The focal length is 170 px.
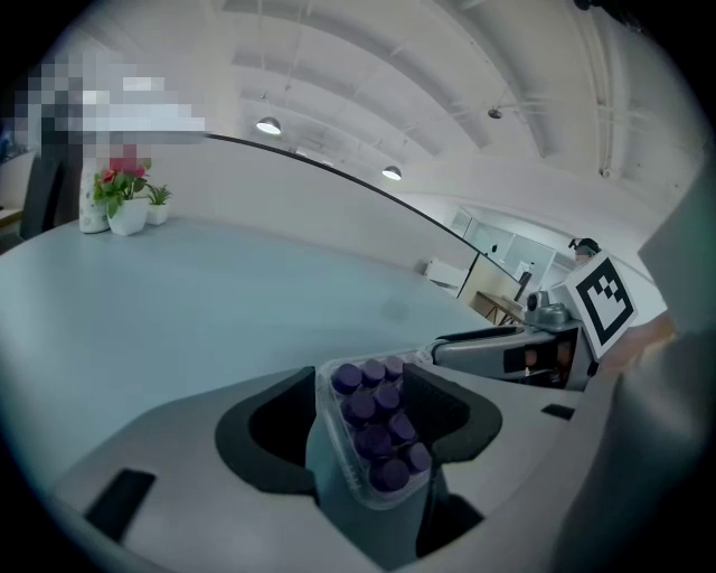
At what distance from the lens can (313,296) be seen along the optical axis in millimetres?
274

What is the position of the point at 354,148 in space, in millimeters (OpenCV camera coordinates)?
(-158, -4403, 4589)

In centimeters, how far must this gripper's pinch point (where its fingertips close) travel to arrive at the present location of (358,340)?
10.9

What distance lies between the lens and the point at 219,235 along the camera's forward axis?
32.5cm

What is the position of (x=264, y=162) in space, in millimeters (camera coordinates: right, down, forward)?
(-268, -346, 381)

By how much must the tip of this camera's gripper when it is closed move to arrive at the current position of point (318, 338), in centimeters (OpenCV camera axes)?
(-5.7, 1.2, 8.4)

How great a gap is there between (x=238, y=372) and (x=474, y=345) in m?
0.197

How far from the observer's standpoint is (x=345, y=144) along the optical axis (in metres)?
4.530

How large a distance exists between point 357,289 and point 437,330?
0.189 meters

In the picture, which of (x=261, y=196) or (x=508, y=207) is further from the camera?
(x=508, y=207)

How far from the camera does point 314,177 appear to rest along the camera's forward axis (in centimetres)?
45.8

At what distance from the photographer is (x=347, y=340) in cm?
20.9

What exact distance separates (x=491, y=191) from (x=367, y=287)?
4162mm

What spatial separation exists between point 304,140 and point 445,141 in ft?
14.252

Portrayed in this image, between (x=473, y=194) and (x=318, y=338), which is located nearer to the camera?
(x=318, y=338)

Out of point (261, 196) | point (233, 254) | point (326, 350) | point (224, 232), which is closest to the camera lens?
point (326, 350)

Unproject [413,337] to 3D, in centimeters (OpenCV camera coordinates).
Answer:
(9.1, 8.9, 26.8)

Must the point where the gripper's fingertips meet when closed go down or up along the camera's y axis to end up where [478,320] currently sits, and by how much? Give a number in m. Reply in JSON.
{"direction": "down", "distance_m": 0.059}

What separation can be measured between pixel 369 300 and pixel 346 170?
21.031ft

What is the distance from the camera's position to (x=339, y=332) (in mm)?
218

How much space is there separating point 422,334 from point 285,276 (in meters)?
0.268

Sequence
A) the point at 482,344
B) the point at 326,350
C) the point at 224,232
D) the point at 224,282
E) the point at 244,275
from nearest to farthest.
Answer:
1. the point at 482,344
2. the point at 326,350
3. the point at 224,282
4. the point at 244,275
5. the point at 224,232

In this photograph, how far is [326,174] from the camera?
466 mm

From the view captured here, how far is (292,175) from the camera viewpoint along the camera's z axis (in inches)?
16.92

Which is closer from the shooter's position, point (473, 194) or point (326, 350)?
point (326, 350)

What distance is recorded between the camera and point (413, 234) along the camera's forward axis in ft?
2.303

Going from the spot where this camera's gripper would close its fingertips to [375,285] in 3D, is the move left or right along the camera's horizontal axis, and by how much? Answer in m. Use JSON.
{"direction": "right", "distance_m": 0.032}
